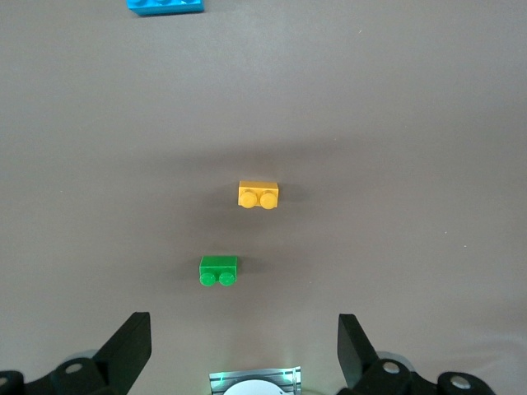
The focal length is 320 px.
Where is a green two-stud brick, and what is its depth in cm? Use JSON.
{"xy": [219, 271], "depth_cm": 54.6}
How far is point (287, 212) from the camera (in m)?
0.559
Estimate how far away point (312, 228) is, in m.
0.571
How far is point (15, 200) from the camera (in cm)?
52.4
